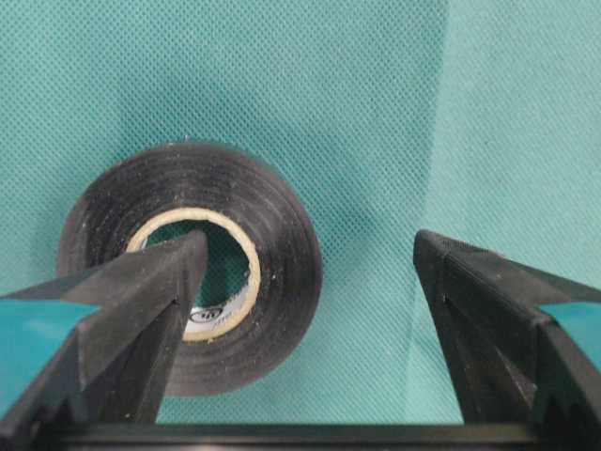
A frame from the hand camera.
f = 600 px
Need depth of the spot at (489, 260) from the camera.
The depth is 12.8 centimetres.
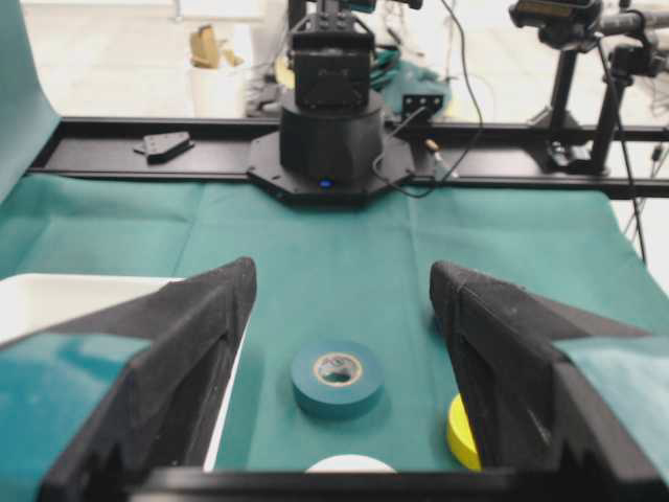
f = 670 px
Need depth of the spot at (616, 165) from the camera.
The depth is 88.8 centimetres.
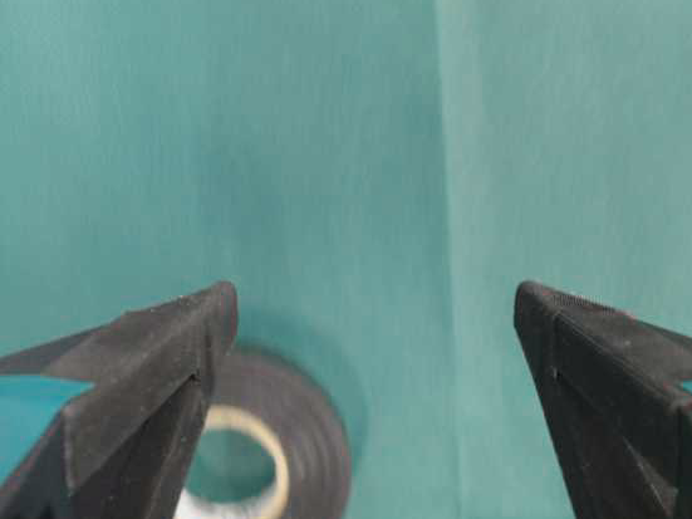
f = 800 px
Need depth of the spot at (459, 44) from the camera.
The depth is 22.8 centimetres.
